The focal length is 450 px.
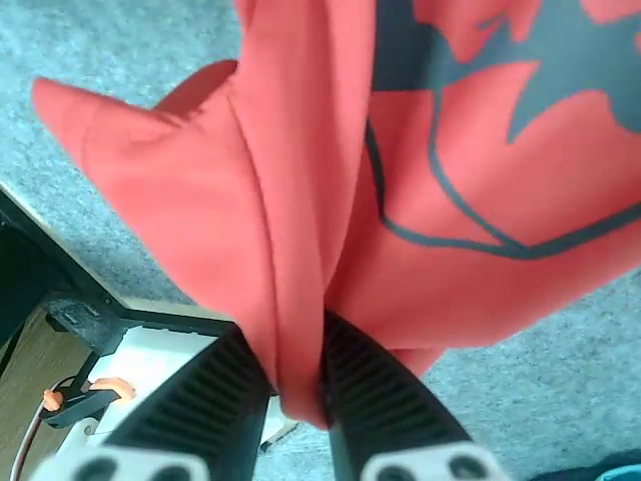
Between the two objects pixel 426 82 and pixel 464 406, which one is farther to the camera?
pixel 464 406

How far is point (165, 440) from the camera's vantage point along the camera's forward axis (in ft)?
0.27

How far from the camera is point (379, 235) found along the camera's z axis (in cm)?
16.1

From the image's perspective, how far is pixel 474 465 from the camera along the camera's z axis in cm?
7.4

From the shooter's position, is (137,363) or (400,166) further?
(137,363)

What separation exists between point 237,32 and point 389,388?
11.6cm

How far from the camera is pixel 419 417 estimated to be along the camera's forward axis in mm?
89

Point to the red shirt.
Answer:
(301, 200)

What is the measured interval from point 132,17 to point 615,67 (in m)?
0.15

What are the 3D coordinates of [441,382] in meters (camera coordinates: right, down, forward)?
(0.058, 0.074, 0.236)

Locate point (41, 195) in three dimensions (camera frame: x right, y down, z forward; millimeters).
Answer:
(-123, -19, 194)

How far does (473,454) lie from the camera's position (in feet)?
0.25

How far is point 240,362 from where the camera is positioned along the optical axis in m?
0.10

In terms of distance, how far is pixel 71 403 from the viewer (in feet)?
0.80

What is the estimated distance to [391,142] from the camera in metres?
0.15

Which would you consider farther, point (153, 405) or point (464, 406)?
point (464, 406)

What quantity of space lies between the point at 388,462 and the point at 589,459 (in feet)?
0.84

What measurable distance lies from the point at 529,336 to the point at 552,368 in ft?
0.09
